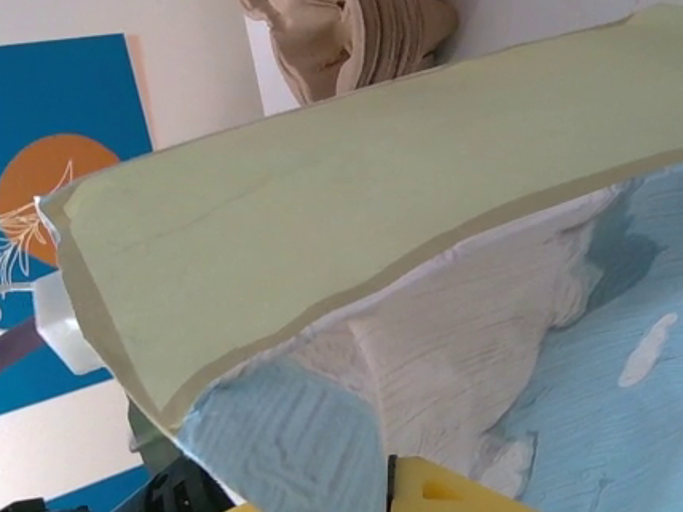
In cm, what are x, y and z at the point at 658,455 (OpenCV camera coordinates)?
(8.4, 5.3, 16.1)

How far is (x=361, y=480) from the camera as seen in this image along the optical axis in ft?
0.236

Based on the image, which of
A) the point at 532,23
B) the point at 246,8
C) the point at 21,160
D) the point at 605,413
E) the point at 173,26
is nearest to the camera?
the point at 605,413

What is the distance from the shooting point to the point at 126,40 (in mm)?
791

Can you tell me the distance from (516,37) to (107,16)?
0.589 meters

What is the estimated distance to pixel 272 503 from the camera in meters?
0.067

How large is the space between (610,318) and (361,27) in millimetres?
265

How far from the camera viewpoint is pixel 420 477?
0.269ft

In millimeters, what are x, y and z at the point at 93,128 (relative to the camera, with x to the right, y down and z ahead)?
(-301, -155, 780)

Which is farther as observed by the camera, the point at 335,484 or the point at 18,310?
the point at 18,310

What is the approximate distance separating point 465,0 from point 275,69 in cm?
35.5

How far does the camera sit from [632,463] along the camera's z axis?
0.512 feet

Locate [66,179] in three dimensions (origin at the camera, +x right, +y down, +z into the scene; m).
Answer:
(-0.329, -0.092, 0.771)

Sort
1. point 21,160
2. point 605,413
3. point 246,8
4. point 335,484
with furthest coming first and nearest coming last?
point 21,160 > point 246,8 > point 605,413 > point 335,484

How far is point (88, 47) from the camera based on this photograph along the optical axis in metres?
0.772

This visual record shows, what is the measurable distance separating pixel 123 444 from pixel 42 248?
27.0 centimetres

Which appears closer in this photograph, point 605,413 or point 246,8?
point 605,413

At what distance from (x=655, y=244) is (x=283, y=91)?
621 mm

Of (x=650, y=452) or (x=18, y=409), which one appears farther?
(x=18, y=409)

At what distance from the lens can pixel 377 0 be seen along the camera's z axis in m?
0.358

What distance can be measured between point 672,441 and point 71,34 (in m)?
0.791

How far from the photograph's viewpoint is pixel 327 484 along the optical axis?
70 mm

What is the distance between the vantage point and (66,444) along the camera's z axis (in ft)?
2.598
